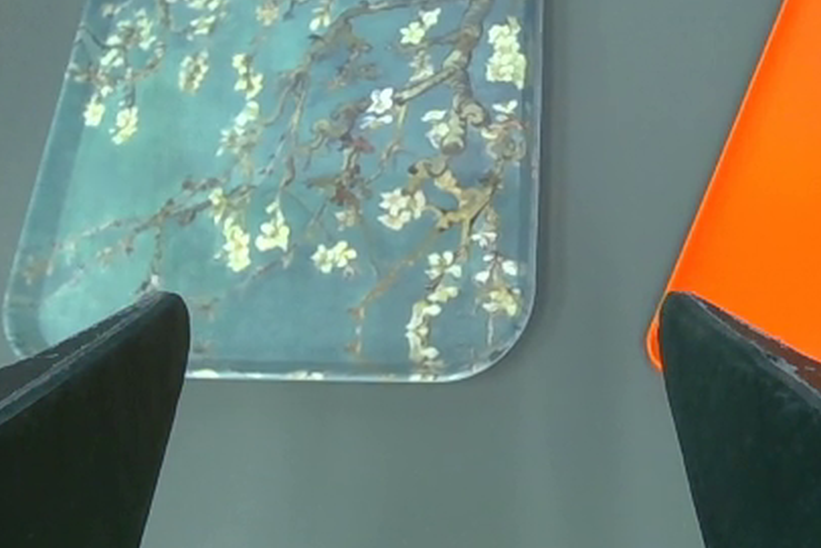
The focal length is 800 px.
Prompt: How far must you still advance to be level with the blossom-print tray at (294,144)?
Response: The blossom-print tray is 0.240 metres ahead.

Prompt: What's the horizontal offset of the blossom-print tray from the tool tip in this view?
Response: 0.080 metres to the left, more or less.

